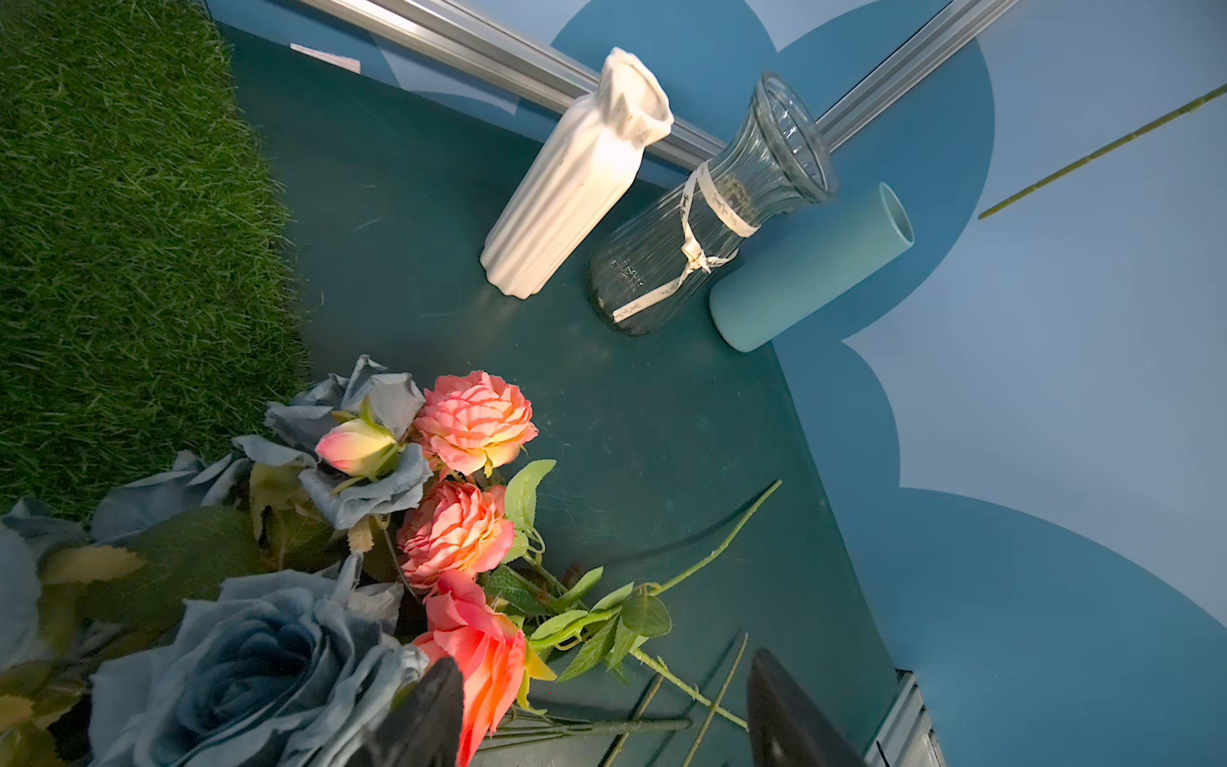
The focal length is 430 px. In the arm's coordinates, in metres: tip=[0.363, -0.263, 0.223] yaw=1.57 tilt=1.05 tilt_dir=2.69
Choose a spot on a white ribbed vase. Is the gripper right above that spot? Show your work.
White ribbed vase: pixel (578, 180)
Going straight down, the gripper lands at: (387, 641)
Offset right in the picture ≈ 0.036 m
Offset up in the picture ≈ 0.246 m
Picture right, in the arm's axes = (cos(yaw), sin(yaw)) = (cos(1.57), sin(1.57)) = (0.001, 1.000)
Picture up, in the arm's axes = (-sin(yaw), cos(yaw)) = (-1.000, 0.001)
Move = offset right * picture right + offset up * picture up = 0.036 * (0.001, 1.000) + 0.246 * (-1.000, 0.001) = (-0.246, 0.036) m
New position = tip + move = (0.363, -0.263) + (-0.246, 0.036) = (0.117, -0.227) m
Distance to move = sqrt((-0.246)^2 + 0.036^2) = 0.249 m
Lined up (within 0.02 m)? 0.249 >= 0.02, so no
